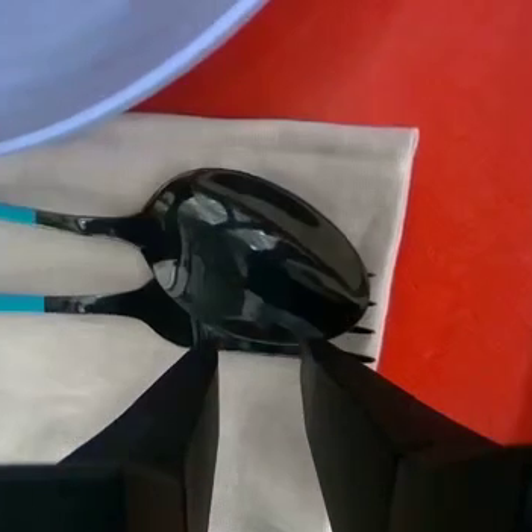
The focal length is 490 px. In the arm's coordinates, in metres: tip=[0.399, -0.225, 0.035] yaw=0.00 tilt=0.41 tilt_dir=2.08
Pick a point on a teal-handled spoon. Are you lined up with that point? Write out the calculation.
Teal-handled spoon: at (262, 250)
Where the gripper would land: (263, 347)
Offset right in the picture ≈ 0.000 m
Offset up in the picture ≈ 0.024 m
Picture right, in the arm's axes = (cos(yaw), sin(yaw)) = (cos(0.00), sin(0.00)) = (1.000, 0.000)
Picture up, in the arm's axes = (-sin(yaw), cos(yaw)) = (0.000, 1.000)
Move = offset right × picture right + offset up × picture up = 0.000 × (1.000, 0.000) + 0.024 × (0.000, 1.000) = (0.000, 0.024) m
New position = tip + move = (0.399, -0.225) + (0.000, 0.024) = (0.399, -0.201) m
Distance to move = √(0.000² + 0.024²) = 0.024 m
Lined up (within 0.02 m)? 0.024 ≥ 0.02, so no
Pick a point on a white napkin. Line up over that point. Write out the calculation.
White napkin: at (20, 387)
Where the gripper would land: (263, 347)
Offset right in the picture ≈ -0.076 m
Offset up in the picture ≈ -0.017 m
Picture right, in the arm's axes = (cos(yaw), sin(yaw)) = (cos(0.00), sin(0.00)) = (1.000, 0.000)
Picture up, in the arm's axes = (-sin(yaw), cos(yaw)) = (0.000, 1.000)
Move = offset right × picture right + offset up × picture up = -0.076 × (1.000, 0.000) + (-0.017) × (0.000, 1.000) = (-0.076, -0.017) m
New position = tip + move = (0.399, -0.225) + (-0.076, -0.017) = (0.323, -0.242) m
Distance to move = √((-0.076)² + (-0.017)²) = 0.078 m
Lined up before the move (within 0.02 m)? 0.078 ≥ 0.02, so no
